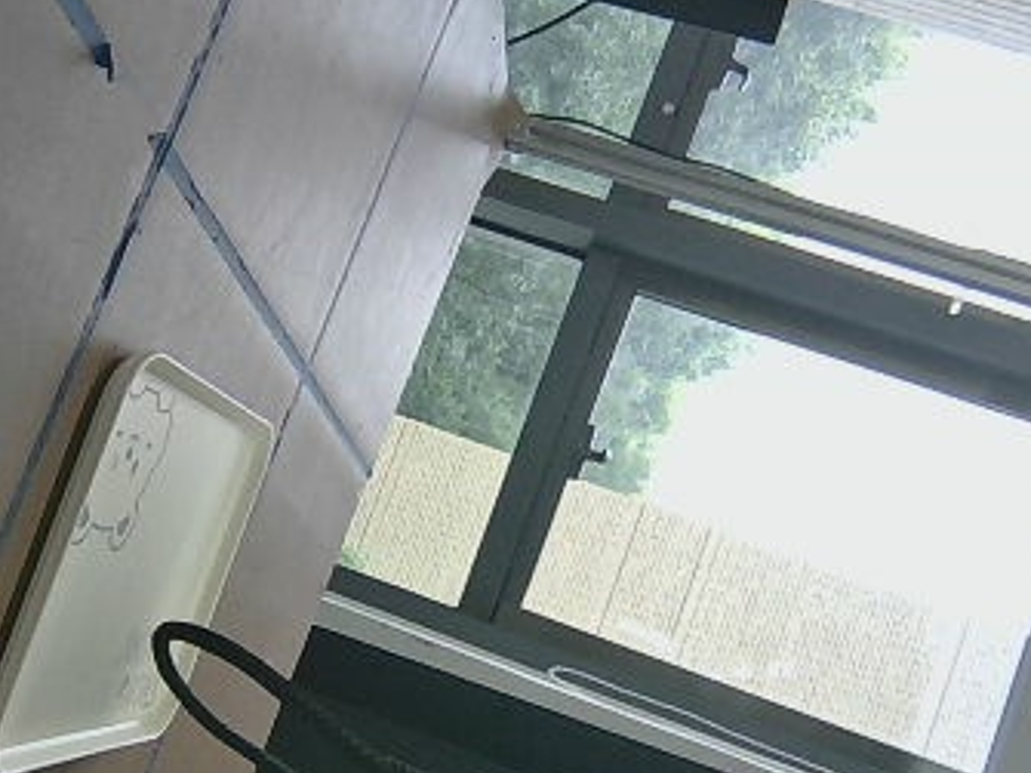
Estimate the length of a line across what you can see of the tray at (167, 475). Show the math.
Actual span ≈ 22.3 cm
Edge pixels: (58, 762), (202, 382)
Span in pixels = sqrt((202 - 58)^2 + (762 - 382)^2) = 406 px
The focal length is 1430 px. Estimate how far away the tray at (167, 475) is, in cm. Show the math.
Depth = focal length * actual span / span in pixels = 1430 * 22.3 / 406 = 78.5 cm
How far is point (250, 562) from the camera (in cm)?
107.2
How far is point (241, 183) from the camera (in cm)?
76.6
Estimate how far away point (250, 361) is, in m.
0.89
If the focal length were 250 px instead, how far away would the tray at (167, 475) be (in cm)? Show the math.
Depth = focal length * actual span / span in pixels = 250 * 22.3 / 406 = 13.7 cm
